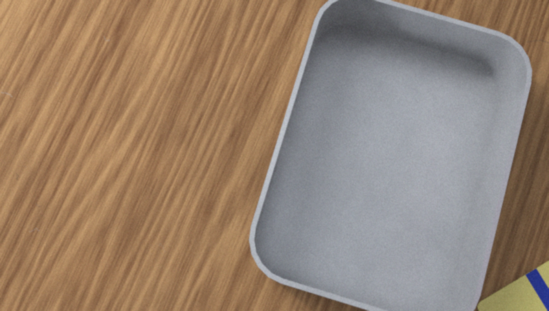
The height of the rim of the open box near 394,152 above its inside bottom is 34 mm.
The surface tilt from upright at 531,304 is 90°.
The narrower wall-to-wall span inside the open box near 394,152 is 96 mm.
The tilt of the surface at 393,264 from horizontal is 0°.
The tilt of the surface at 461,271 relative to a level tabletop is 90°.
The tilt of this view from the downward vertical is 10°.
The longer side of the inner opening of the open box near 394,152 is 131 mm.
